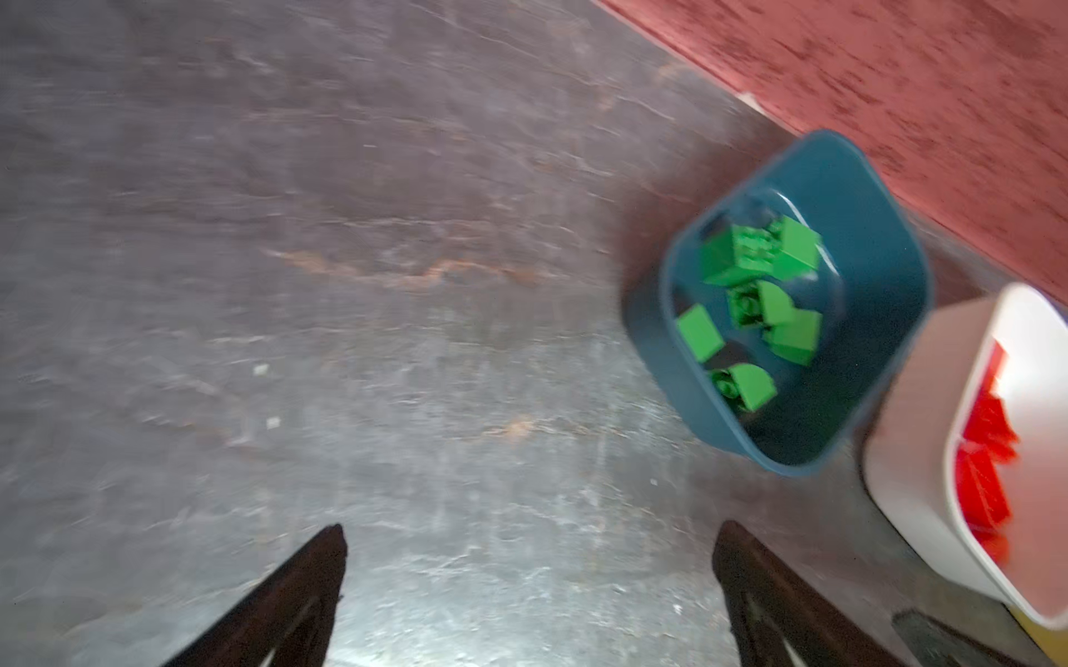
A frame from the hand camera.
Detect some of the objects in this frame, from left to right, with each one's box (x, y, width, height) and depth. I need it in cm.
- blue plastic bin: [624, 131, 308, 344], 32.9 cm
- green toy block: [676, 304, 49, 60], 26.3 cm
- green toy block: [701, 225, 74, 61], 27.8 cm
- green toy block: [710, 363, 67, 49], 26.7 cm
- green toy block: [727, 280, 69, 48], 29.3 cm
- green toy block: [763, 309, 59, 57], 29.8 cm
- green toy block: [767, 216, 54, 65], 30.4 cm

